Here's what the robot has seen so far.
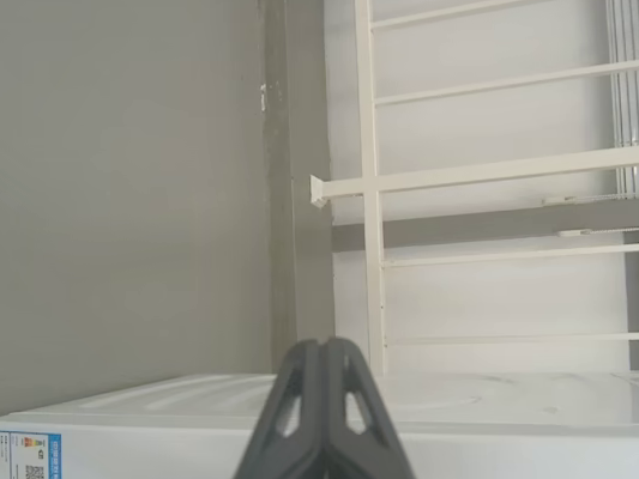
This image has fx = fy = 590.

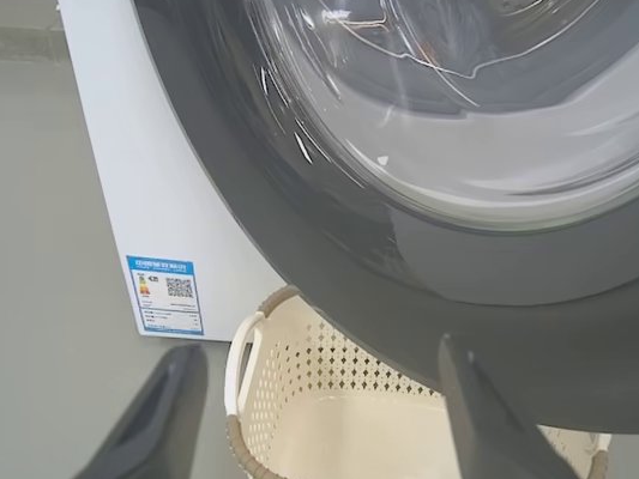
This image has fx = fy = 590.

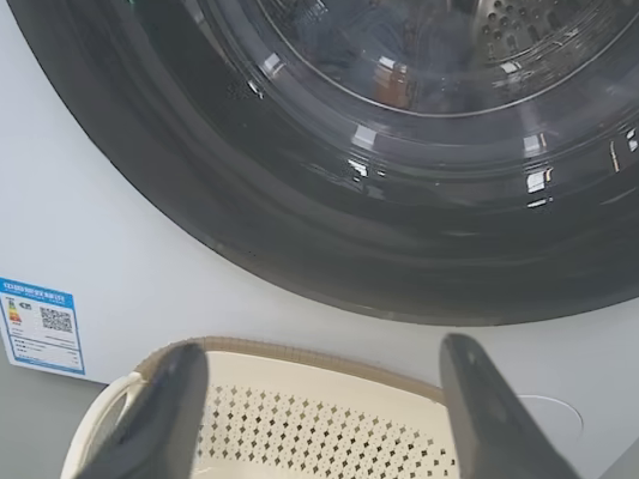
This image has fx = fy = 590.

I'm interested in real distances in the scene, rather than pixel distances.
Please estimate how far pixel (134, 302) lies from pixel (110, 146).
15.5cm.

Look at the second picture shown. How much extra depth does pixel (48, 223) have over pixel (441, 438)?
24.7cm.

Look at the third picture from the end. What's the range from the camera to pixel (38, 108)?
74.2cm.

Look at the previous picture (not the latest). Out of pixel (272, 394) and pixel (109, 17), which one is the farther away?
Pixel (272, 394).

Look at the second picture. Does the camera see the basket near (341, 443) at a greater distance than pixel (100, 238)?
No.

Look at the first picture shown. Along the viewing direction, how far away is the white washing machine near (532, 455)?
43.6cm.

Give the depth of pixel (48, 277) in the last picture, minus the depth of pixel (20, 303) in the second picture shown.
-23.7cm.

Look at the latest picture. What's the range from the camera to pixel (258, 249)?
36.6cm.

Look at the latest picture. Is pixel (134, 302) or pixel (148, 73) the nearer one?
Pixel (148, 73).

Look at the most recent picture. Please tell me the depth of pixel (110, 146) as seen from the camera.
34.2cm.

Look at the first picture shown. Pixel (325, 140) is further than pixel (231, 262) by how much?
21.9cm.

